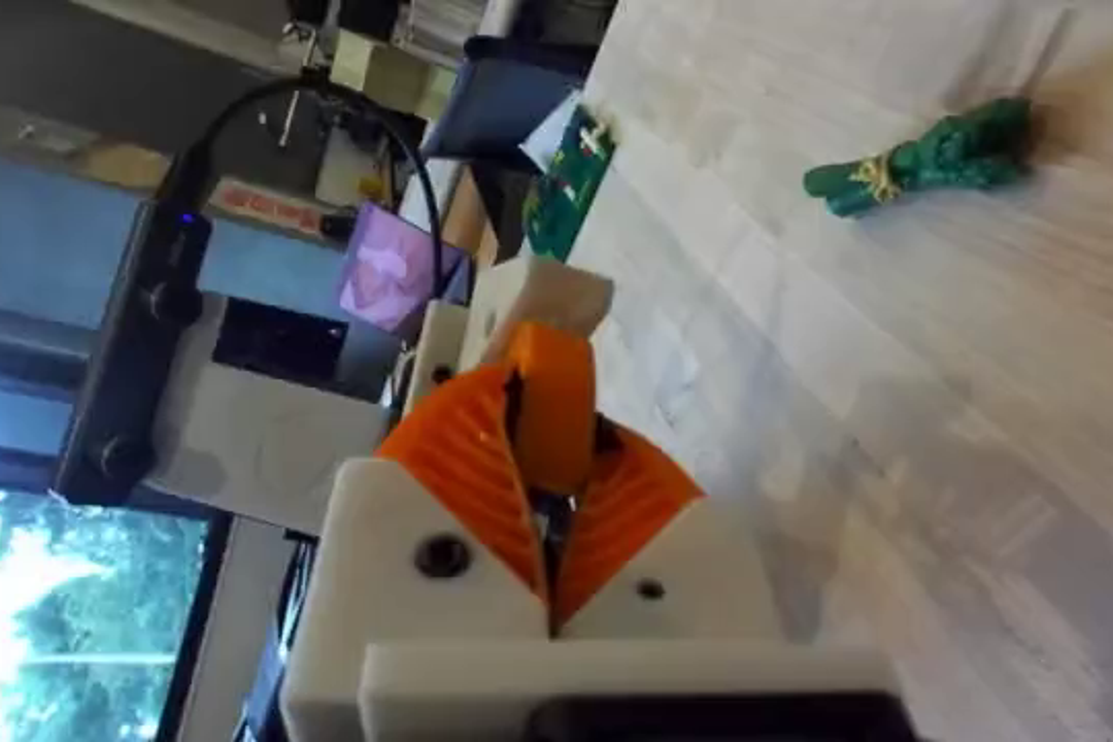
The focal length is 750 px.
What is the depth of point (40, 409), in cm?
296.9
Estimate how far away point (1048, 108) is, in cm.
28.4
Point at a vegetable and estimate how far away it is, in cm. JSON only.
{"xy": [922, 153], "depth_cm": 30.5}
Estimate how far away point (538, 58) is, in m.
1.279
